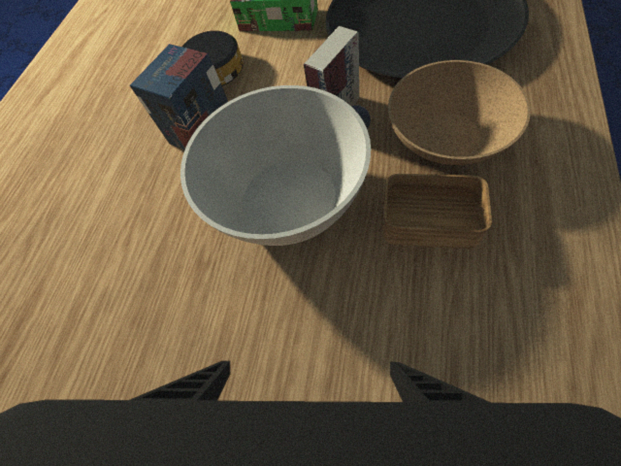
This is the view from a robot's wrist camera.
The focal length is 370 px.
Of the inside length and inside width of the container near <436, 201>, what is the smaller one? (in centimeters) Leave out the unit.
5.8
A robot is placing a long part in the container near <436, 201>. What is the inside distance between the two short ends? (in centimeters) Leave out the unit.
9.1
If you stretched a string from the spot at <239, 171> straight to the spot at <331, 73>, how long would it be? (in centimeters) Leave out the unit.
14.4
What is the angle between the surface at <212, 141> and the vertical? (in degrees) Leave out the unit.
19
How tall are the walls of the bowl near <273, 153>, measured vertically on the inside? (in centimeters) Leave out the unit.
7.6
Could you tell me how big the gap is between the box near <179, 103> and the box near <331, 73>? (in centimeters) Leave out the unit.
10.9
